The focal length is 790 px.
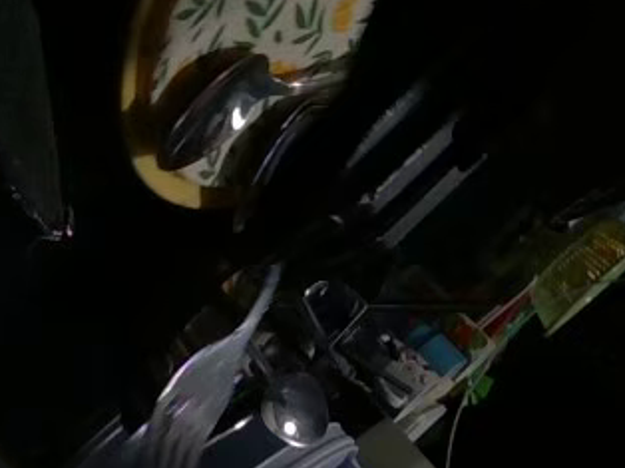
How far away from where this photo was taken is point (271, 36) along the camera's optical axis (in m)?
0.29

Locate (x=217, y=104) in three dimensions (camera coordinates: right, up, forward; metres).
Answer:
(-0.035, 0.046, 0.288)

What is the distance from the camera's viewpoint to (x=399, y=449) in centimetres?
80.6

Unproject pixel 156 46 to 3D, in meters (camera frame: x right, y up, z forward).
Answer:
(-0.048, 0.057, 0.246)

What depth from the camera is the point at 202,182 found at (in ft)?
1.05

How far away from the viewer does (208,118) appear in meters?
0.29

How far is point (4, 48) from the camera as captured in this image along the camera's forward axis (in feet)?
0.26

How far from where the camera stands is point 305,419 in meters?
0.52

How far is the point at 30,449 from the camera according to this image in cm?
35.7

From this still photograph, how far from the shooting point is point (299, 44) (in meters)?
0.31

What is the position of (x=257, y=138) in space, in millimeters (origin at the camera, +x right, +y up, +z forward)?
(-24, 39, 333)

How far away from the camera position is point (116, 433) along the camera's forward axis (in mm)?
367
